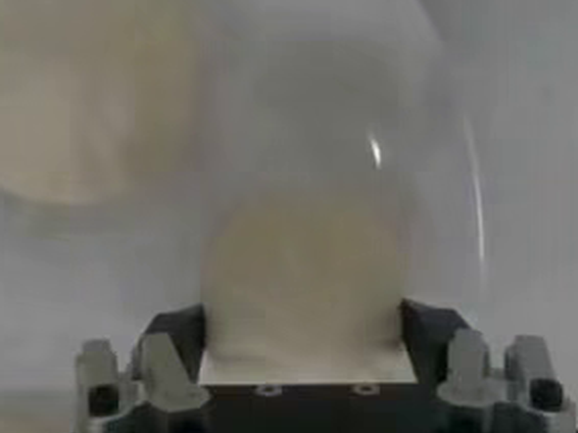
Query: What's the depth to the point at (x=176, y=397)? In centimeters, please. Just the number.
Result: 16
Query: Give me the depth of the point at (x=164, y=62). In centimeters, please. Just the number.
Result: 21
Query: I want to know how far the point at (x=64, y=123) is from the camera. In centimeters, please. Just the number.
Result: 20
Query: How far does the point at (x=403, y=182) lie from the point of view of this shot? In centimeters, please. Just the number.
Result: 24
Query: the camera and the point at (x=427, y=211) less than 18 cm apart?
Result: No
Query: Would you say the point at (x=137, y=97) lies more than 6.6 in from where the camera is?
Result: Yes
